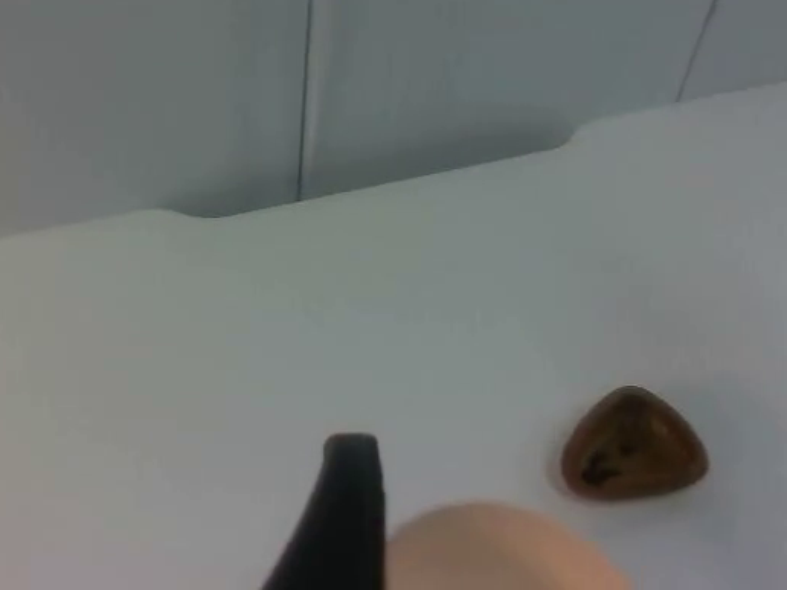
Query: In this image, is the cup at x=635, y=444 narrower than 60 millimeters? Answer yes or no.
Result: No.
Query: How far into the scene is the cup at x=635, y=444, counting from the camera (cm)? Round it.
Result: Looks like 58 centimeters.
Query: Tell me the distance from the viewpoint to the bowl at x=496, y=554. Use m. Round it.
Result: About 0.49 meters from the camera.
